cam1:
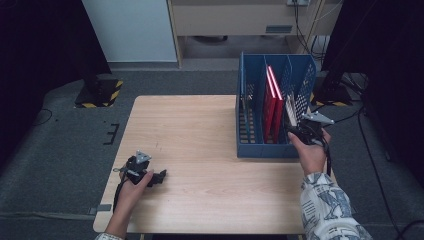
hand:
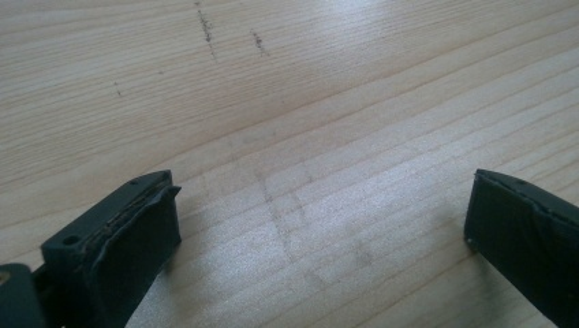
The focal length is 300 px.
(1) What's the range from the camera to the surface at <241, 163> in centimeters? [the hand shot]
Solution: Looks like 10.9 cm.
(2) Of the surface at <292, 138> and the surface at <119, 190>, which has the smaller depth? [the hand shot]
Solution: Looks like the surface at <119, 190>.
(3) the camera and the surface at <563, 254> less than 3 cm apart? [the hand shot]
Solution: No.
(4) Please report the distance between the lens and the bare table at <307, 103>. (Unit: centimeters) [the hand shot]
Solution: It's 12.1 cm away.
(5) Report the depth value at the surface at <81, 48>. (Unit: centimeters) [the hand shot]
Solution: I'd say 13.5 cm.
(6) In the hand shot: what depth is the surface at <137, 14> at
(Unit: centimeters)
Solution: The surface at <137, 14> sits about 14.5 cm away.
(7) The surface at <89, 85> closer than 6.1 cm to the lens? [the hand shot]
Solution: No.
